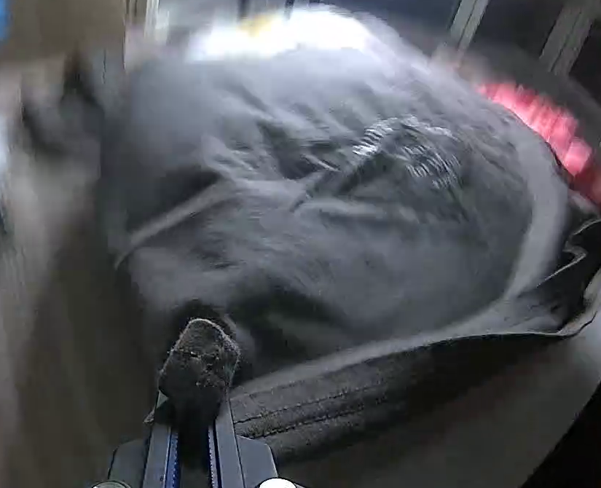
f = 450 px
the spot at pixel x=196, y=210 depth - 6.1 inches
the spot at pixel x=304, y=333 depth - 5.6 inches
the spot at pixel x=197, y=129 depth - 7.0 inches
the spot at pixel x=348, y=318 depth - 5.9 inches
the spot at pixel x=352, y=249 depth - 6.6 inches
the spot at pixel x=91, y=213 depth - 10.9 inches
